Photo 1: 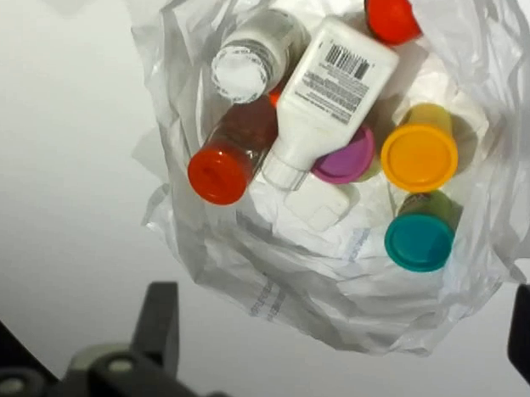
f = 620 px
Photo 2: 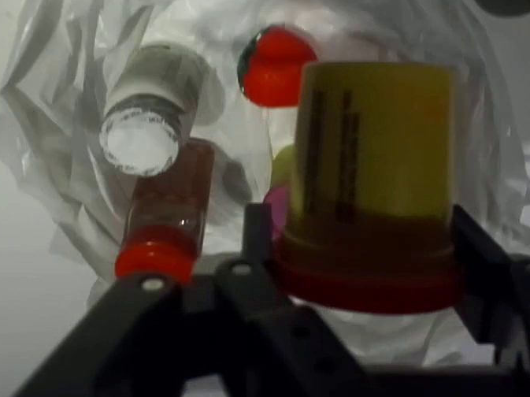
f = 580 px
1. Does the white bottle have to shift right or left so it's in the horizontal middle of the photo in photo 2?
right
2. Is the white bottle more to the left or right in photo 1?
right
